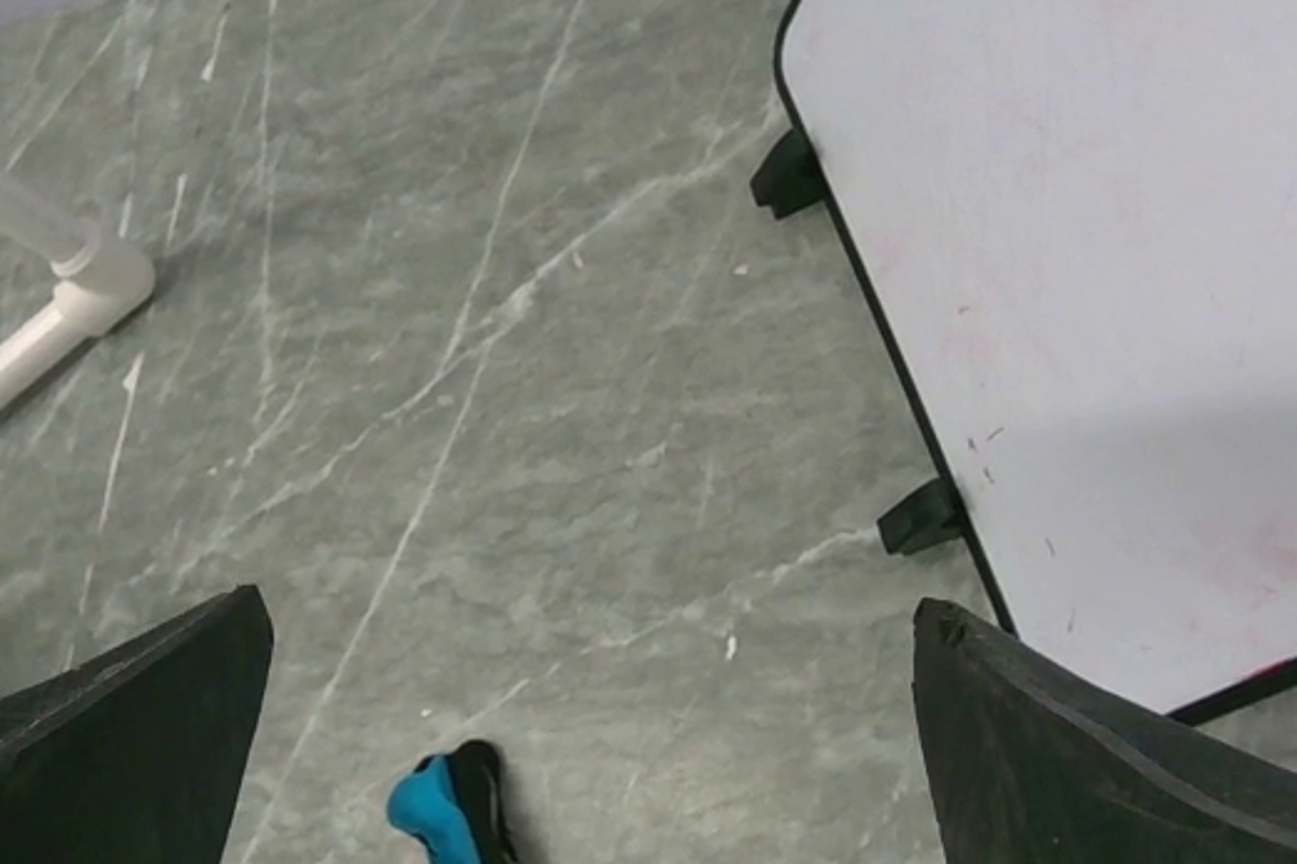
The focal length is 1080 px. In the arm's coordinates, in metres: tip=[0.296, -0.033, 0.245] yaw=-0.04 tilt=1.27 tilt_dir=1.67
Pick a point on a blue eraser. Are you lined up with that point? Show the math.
Blue eraser: at (441, 802)
Going straight down, the gripper lands at: (903, 786)
Gap right in the image: about -0.159 m
Gap up in the image: about -0.002 m
Image right, in the arm's axes = (cos(yaw), sin(yaw)) = (cos(-0.04), sin(-0.04)) = (0.999, -0.040)
Image up, in the arm's axes = (-sin(yaw), cos(yaw)) = (0.040, 0.999)
Move = gap right * image right + gap up * image up = -0.159 * (0.999, -0.040) + (-0.002) * (0.040, 0.999) = (-0.159, 0.004) m
Goal = tip + move = (0.296, -0.033) + (-0.159, 0.004) = (0.137, -0.029) m
Length of the move = sqrt((-0.159)^2 + 0.004^2) = 0.159 m
Lined up (within 0.02 m)? 0.159 >= 0.02, so no
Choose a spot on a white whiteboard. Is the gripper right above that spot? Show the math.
White whiteboard: at (1233, 135)
Going straight down, the gripper lands at: (903, 786)
Gap right in the image: about 0.111 m
Gap up in the image: about 0.131 m
Image right, in the arm's axes = (cos(yaw), sin(yaw)) = (cos(-0.04), sin(-0.04)) = (0.999, -0.040)
Image up, in the arm's axes = (-sin(yaw), cos(yaw)) = (0.040, 0.999)
Move = gap right * image right + gap up * image up = 0.111 * (0.999, -0.040) + 0.131 * (0.040, 0.999) = (0.116, 0.126) m
Goal = tip + move = (0.296, -0.033) + (0.116, 0.126) = (0.412, 0.093) m
Length of the move = sqrt(0.116^2 + 0.126^2) = 0.171 m
Lined up (within 0.02 m)? 0.171 >= 0.02, so no
